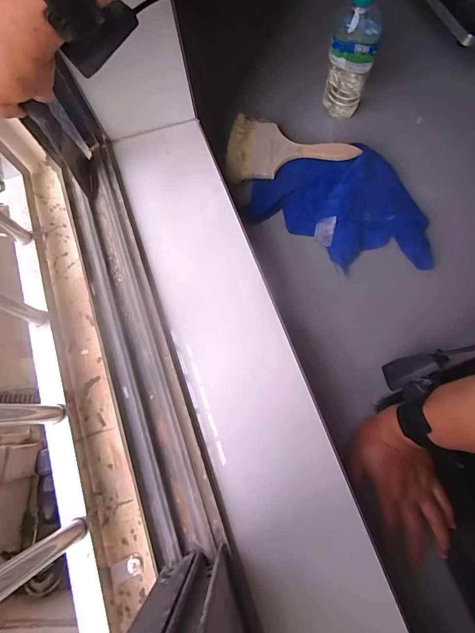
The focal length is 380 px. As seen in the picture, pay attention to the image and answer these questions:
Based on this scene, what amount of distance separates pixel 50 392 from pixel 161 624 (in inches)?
10.07

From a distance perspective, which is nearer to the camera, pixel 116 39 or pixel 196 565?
pixel 116 39

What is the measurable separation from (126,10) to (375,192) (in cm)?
41.4

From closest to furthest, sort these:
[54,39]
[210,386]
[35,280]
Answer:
1. [54,39]
2. [210,386]
3. [35,280]

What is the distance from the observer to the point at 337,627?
24.71 inches

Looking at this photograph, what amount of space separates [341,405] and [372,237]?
0.242 meters

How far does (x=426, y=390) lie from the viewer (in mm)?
432

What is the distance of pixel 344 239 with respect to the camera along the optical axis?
54.2 centimetres

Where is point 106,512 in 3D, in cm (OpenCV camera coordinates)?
(-14.0, 20.4, 45.7)

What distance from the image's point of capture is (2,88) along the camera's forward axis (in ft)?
0.966

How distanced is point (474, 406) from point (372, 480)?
0.169m

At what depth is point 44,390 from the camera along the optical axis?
1.473 ft

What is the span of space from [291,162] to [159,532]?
511mm

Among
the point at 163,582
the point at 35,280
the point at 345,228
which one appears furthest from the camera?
the point at 345,228

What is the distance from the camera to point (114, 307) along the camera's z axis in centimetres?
48.2

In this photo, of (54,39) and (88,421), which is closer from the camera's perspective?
(54,39)

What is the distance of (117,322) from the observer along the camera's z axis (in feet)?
1.569

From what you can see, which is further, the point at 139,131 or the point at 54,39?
the point at 139,131

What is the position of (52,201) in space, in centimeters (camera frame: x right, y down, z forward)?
(-26.9, -17.2, 54.0)

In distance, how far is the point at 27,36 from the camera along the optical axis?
0.258 m

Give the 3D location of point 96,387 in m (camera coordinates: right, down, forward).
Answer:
(-0.165, 0.078, 0.475)

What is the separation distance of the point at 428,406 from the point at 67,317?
0.442 m

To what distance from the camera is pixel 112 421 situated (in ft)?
1.525
